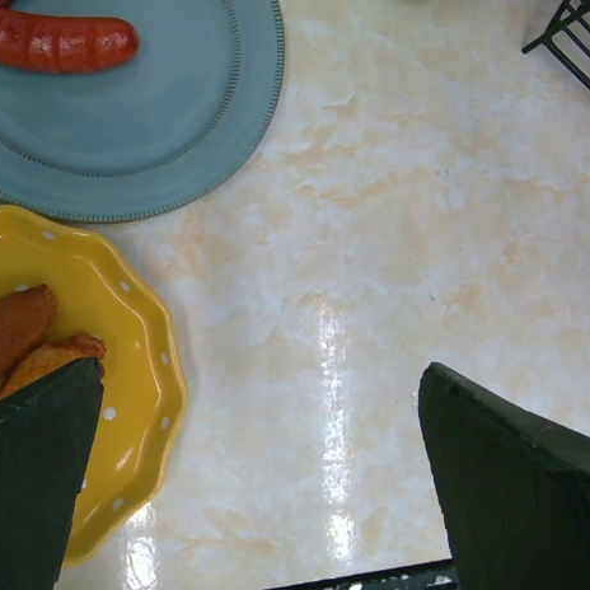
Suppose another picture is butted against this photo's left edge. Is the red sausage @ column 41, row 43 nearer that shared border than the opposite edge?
yes
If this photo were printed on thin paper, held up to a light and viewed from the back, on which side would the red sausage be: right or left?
right
